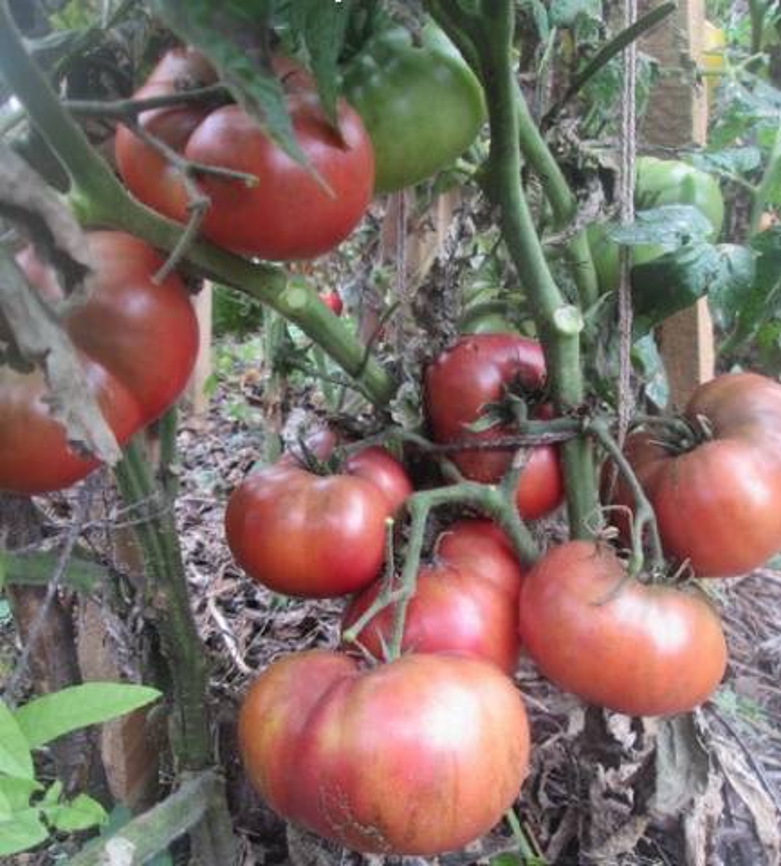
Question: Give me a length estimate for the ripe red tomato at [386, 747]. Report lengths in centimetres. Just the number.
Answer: 10.9

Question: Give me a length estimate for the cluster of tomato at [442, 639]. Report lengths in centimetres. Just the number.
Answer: 20.3

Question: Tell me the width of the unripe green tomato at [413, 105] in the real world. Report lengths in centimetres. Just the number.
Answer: 6.2

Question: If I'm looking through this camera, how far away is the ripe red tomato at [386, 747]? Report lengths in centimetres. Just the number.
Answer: 52.7

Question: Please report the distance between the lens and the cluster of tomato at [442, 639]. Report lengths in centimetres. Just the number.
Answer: 58.5

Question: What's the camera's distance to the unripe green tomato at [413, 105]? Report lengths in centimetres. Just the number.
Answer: 59.2

